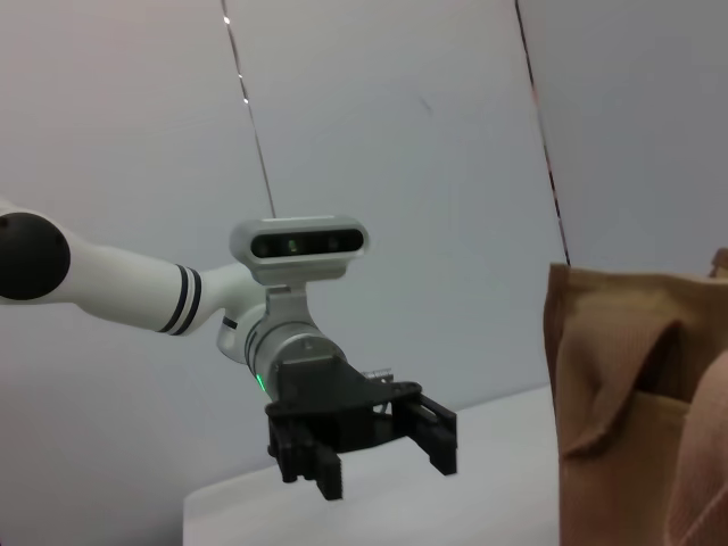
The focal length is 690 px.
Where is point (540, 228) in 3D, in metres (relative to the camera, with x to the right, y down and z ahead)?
(0.245, -0.068, 1.001)

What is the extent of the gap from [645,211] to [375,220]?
34.2cm

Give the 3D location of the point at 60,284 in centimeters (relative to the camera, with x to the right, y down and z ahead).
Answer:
(-23.1, 0.8, 51.6)

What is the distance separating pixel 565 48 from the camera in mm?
929

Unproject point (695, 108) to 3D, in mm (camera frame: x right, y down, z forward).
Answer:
(355, -182, 763)

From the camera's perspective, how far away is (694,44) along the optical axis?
29.39 inches

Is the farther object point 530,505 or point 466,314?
point 466,314

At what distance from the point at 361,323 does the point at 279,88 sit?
32.8 centimetres

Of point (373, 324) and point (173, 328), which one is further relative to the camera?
point (373, 324)

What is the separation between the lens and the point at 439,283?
958mm

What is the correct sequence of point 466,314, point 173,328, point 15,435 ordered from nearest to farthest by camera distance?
point 173,328, point 15,435, point 466,314

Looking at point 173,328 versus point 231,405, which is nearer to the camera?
point 173,328

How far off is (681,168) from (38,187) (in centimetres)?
75.3

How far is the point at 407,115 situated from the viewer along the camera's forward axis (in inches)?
37.31

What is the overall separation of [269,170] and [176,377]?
0.287m

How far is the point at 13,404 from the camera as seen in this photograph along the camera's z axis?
0.807m

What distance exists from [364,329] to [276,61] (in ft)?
1.214

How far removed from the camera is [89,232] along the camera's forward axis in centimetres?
83.9

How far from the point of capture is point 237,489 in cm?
82.8

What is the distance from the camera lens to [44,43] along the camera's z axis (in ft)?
2.721

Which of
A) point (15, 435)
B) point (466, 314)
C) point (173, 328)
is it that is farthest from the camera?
point (466, 314)

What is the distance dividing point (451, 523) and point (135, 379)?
1.399ft

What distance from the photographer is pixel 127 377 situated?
839mm
